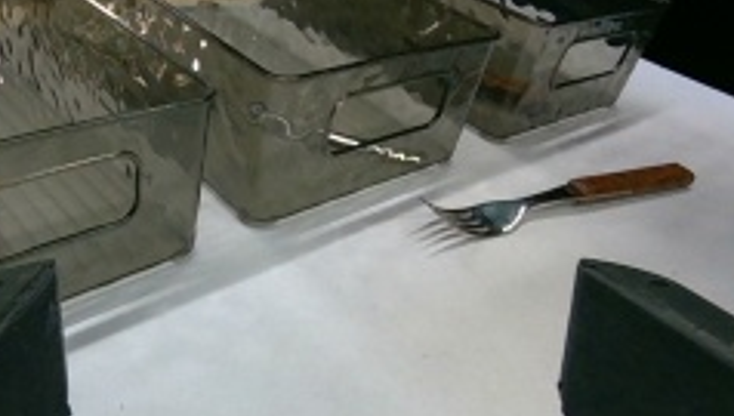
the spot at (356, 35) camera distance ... 44 centimetres
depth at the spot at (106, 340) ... 23 centimetres
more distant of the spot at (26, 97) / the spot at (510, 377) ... the spot at (26, 97)
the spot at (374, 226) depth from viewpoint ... 33 centimetres
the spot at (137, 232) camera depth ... 25 centimetres
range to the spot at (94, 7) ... 29 centimetres
